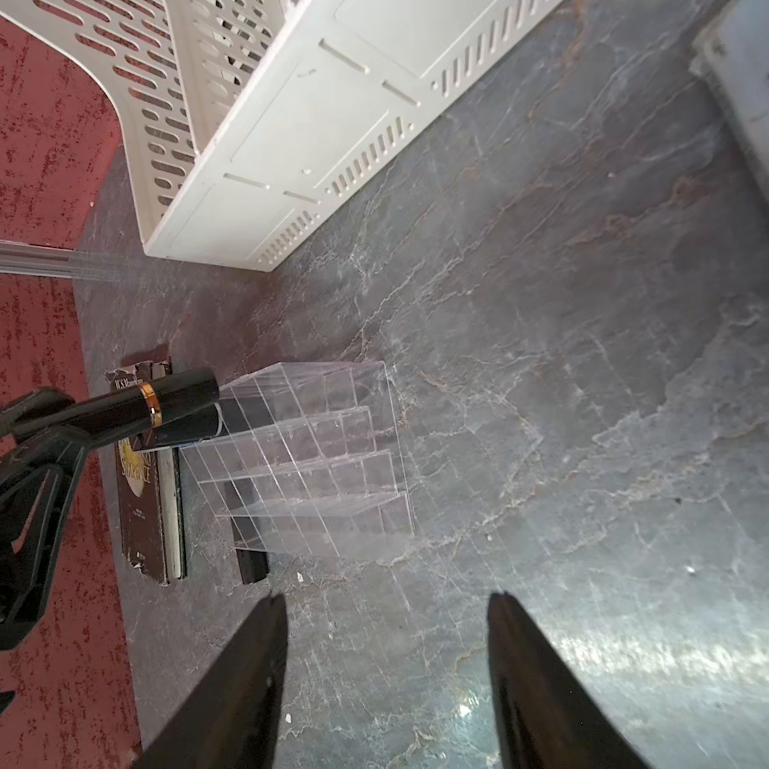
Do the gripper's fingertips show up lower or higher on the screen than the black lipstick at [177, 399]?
The gripper's fingertips are lower in the image.

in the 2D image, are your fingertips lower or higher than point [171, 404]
In the 2D image, the fingertips appear lower than point [171, 404].

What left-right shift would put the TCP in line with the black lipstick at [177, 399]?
Should be 3.8 inches to the left.

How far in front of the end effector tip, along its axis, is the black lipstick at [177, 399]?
4.5 inches forward.

